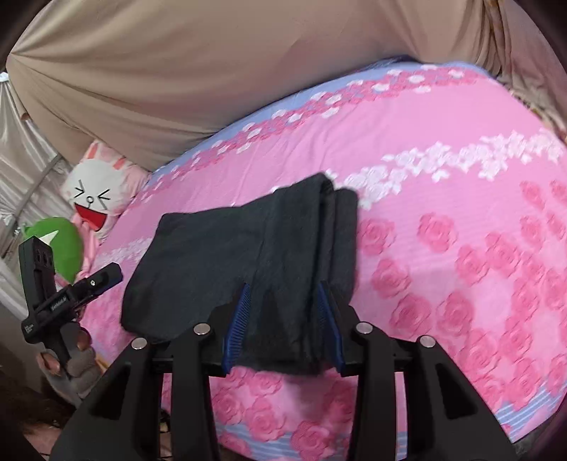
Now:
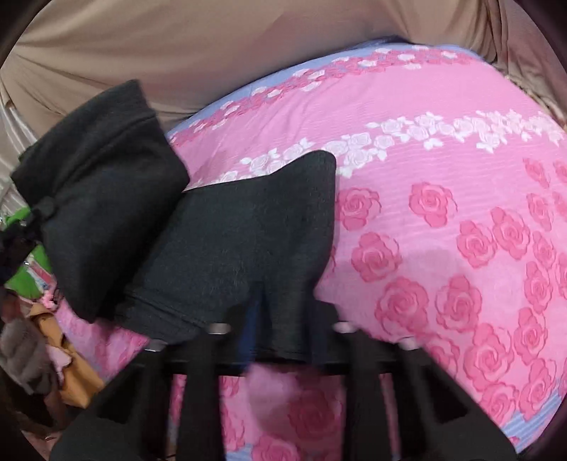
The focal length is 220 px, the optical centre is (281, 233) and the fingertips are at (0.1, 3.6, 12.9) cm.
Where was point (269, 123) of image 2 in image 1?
[294, 151]
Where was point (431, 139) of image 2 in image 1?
[439, 171]
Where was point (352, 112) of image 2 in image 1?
[370, 143]
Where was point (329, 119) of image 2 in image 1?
[350, 150]
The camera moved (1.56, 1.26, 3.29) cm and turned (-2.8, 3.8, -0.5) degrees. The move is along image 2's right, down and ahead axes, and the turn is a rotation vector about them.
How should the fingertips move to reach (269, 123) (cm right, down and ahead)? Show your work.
Same point in image 1: (294, 151)
Lens distortion: too large to triangulate
Estimated depth: about 27.7 cm
Right of the camera: about -1.7 cm
Down from the camera: about -15.1 cm
Offset = (right, down, depth) - fingertips = (-1.7, -15.1, 27.7) - (0.1, 3.6, 12.9) = (-1.8, -18.7, 14.8) cm
Between the fingers? no
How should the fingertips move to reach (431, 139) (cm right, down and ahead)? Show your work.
Same point in image 1: (439, 171)
Lens distortion: too large to triangulate
Estimated depth: about 14.8 cm
Right of the camera: about 13.3 cm
Down from the camera: about -8.3 cm
Offset = (right, down, depth) - fingertips = (13.3, -8.3, 14.8) - (0.1, 3.6, 12.9) = (13.2, -11.9, 1.9) cm
Between the fingers? no
